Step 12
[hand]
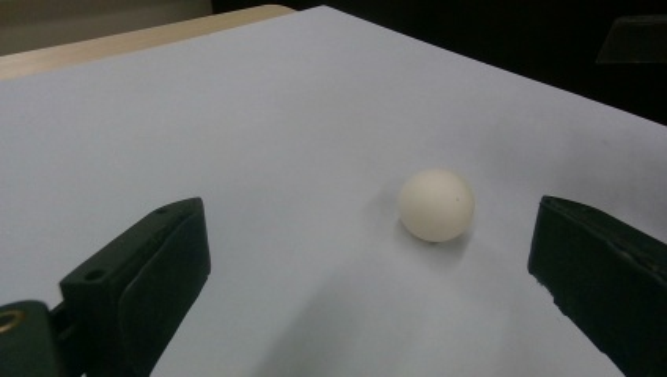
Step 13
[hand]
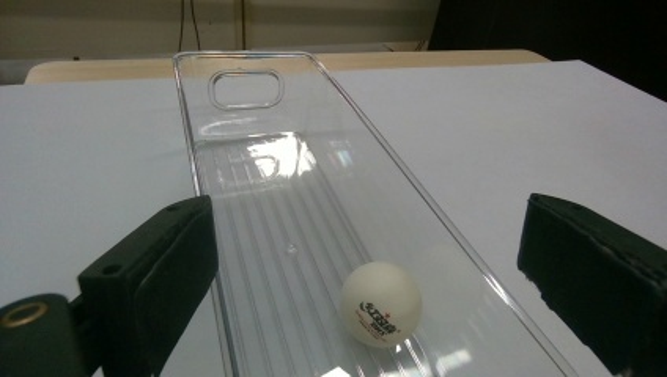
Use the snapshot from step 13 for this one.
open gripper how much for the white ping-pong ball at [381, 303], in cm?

About 3.8 centimetres.

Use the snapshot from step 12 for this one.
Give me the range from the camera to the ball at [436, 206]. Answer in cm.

About 17.0 centimetres.

